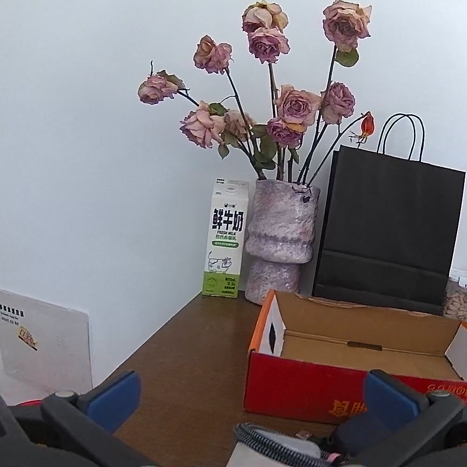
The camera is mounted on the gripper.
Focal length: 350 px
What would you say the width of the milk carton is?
69 millimeters.

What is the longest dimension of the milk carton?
224 millimeters.

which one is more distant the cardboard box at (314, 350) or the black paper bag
The black paper bag.

